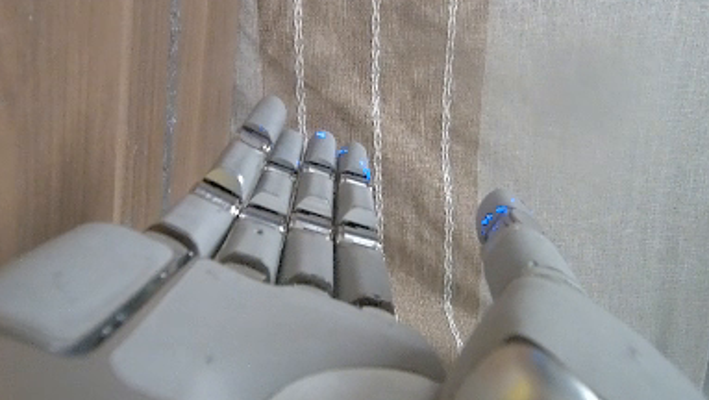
For this image, determine the depth of the spot at [239, 32]. I need it in metres. A rough figure will do.
0.52 m
For this image, determine the depth of the spot at [430, 178]. I need it in metres. A rough figure will do.
0.59 m
For this image, determine the depth of the spot at [376, 52]. I need it in metres. A rough figure will do.
0.55 m
For this image, determine the depth of the spot at [91, 197]. I need it in metres. A rough figure will do.
0.20 m
For this image, determine the depth of the spot at [439, 76]. I need it in metres. A rough figure will do.
0.56 m
For this image, determine the depth of the spot at [32, 143]. I need it in metres. A rough figure will do.
0.15 m
please estimate depth for the spot at [197, 112]
I need it in metres. A rough figure will do.
0.37 m
